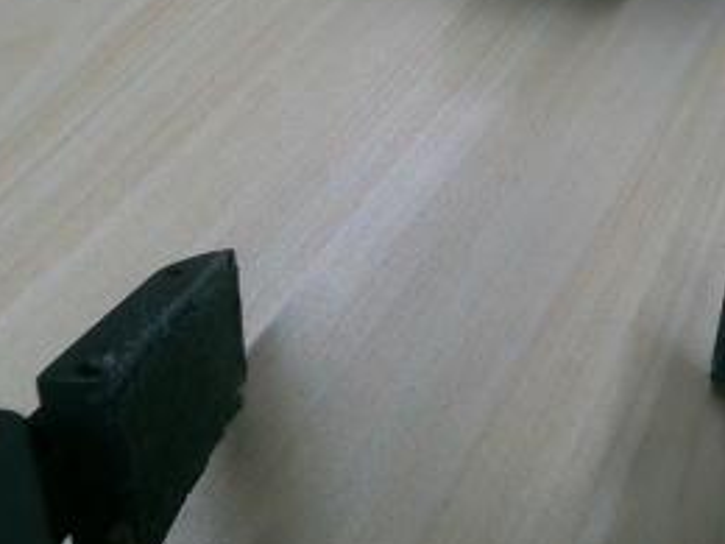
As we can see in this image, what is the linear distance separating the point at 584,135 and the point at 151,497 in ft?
0.336

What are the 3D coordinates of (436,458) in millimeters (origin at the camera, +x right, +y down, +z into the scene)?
(12, 30, 98)

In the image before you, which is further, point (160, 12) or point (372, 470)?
point (160, 12)

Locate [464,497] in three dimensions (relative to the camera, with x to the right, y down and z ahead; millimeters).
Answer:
(16, 35, 95)

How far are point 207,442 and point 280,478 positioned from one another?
2.3cm

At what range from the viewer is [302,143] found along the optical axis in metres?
0.127

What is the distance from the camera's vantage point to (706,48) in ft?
0.425

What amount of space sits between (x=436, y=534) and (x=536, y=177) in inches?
2.70

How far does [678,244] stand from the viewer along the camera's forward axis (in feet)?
0.359

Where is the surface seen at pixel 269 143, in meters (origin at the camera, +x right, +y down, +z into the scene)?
(-0.019, -0.027, 0.128)

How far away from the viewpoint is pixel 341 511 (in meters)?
0.096

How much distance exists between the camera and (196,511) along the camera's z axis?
98 millimetres

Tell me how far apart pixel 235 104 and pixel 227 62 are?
1.3 centimetres

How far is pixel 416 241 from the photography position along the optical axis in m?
0.115

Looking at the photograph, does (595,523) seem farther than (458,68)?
No

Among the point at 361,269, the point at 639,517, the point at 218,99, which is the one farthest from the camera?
the point at 218,99

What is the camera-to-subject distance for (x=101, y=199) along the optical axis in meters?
0.126

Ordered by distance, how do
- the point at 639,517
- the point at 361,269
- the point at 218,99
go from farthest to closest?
1. the point at 218,99
2. the point at 361,269
3. the point at 639,517

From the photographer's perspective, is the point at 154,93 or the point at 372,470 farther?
the point at 154,93

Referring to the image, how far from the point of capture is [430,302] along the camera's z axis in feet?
0.359

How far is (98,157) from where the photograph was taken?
5.14 inches
